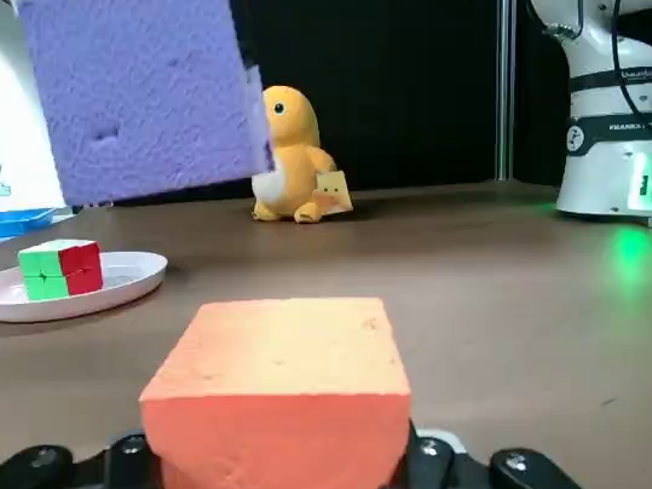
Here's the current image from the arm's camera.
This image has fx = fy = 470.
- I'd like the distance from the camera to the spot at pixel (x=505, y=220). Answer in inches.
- That's 29.3in.
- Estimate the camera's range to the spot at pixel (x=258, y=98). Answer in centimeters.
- Approximately 24.3cm.
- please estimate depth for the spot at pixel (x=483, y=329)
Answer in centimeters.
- Close to 33.3cm.
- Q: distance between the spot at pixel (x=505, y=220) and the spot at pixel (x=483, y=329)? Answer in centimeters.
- Close to 45.7cm.
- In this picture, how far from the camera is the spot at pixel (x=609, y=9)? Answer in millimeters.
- The camera is 644mm from the spot at pixel (x=609, y=9).
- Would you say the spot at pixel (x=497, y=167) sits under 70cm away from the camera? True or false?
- False
